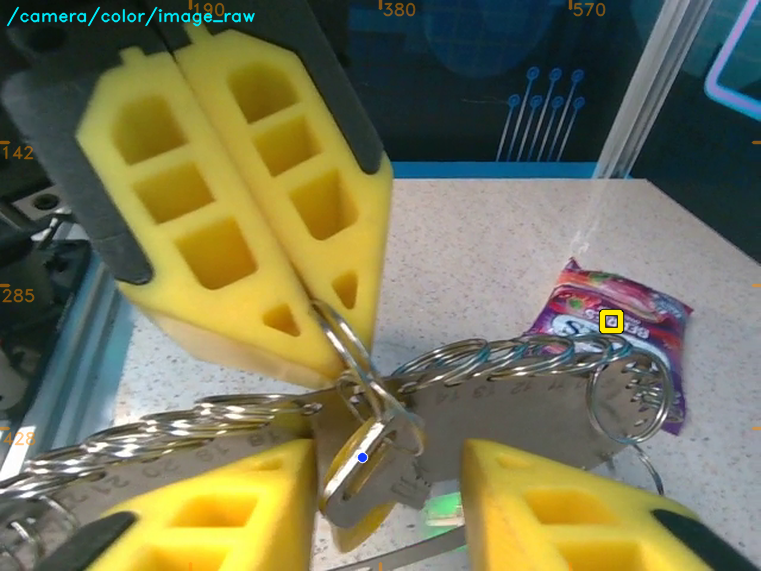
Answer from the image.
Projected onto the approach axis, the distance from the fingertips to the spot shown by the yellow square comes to 28.7 centimetres.
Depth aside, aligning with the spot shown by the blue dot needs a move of 0.5 centimetres left and 0.6 centimetres up.
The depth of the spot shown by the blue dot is 8.6 centimetres.
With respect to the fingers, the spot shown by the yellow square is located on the right.
